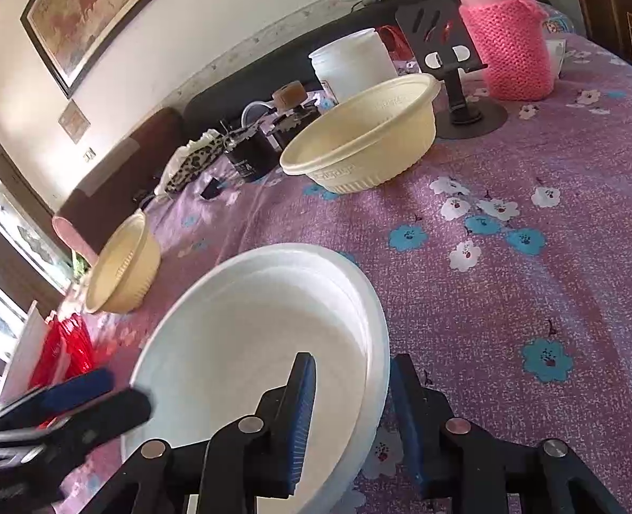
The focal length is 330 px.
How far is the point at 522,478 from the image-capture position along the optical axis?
0.05 metres

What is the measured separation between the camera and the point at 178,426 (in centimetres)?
15.0

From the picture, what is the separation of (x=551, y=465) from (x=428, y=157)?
23.6 centimetres

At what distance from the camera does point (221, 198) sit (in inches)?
17.05

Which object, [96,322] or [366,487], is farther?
[96,322]

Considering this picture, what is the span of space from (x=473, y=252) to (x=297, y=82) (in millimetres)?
255

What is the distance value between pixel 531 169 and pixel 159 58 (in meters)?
2.06

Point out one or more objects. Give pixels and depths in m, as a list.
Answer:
- purple floral tablecloth [596,256]: 0.123 m
- white bowl [260,363]: 0.169 m

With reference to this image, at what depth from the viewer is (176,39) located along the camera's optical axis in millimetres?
1433

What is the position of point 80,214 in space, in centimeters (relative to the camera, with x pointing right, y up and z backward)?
(-104.3, 20.2, -116.1)

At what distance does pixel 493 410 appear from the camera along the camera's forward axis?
0.360ft

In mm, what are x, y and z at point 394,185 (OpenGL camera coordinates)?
(59, 55, -240)

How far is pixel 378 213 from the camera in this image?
23.0 centimetres

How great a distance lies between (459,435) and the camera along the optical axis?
0.217 feet

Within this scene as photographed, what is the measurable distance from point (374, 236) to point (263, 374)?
0.375 feet

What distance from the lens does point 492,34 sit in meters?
0.21

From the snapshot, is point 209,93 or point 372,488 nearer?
point 372,488

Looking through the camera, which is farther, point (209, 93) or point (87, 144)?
point (87, 144)
